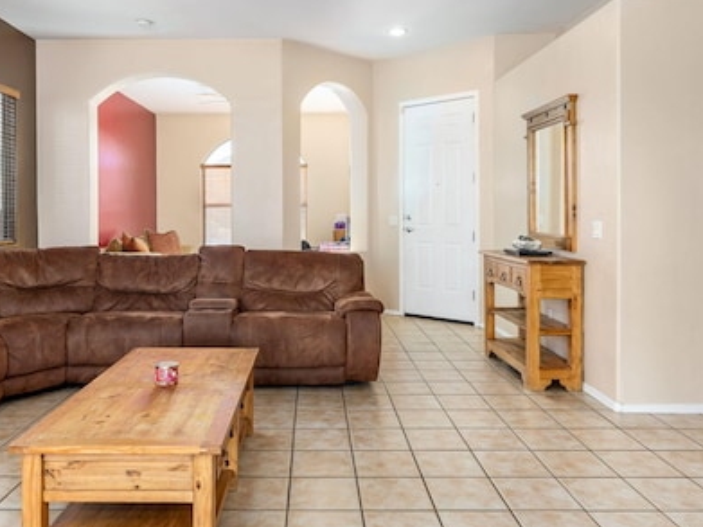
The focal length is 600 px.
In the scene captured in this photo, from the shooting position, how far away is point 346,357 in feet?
13.4

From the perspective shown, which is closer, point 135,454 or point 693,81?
point 135,454

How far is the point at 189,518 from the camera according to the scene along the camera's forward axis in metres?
2.10

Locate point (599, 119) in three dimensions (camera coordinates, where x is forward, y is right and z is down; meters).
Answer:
(3.92, 1.53, -0.91)

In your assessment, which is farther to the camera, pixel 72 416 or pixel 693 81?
pixel 693 81

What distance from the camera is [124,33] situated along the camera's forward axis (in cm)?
528

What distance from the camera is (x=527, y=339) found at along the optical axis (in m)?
4.19

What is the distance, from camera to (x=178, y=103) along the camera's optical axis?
28.6 ft

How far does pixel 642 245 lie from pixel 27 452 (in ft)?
11.2

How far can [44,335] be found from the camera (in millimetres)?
3757

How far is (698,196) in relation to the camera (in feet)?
12.3

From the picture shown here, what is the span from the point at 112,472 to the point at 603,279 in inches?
124

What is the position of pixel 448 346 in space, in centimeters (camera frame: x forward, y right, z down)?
(548, 84, 73)

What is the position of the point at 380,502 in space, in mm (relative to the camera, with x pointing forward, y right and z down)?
(2508, 107, 981)

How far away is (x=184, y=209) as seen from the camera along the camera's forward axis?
388 inches

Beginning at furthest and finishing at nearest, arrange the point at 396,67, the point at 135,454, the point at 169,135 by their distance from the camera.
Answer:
1. the point at 169,135
2. the point at 396,67
3. the point at 135,454

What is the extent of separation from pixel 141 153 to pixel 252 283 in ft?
17.1

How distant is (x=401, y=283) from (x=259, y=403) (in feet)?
11.2

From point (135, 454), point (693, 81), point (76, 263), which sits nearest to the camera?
point (135, 454)

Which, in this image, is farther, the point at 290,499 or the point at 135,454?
the point at 290,499

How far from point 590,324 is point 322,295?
1.84 m

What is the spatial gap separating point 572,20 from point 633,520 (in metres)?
4.51

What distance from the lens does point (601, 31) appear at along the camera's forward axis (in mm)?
3815
